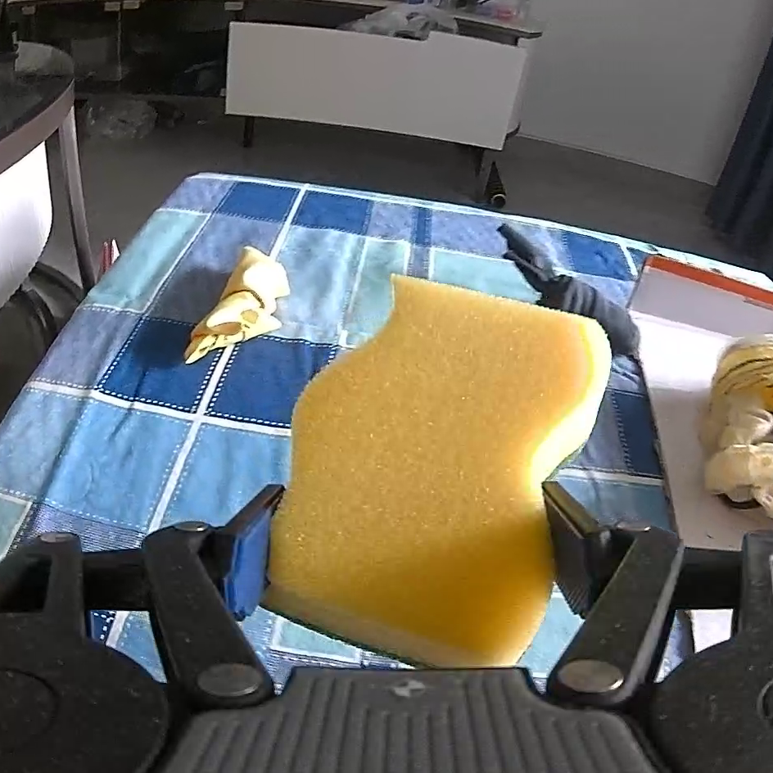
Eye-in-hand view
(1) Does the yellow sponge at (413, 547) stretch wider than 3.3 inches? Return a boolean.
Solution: false
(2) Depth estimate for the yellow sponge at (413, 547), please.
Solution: About 0.120 metres.
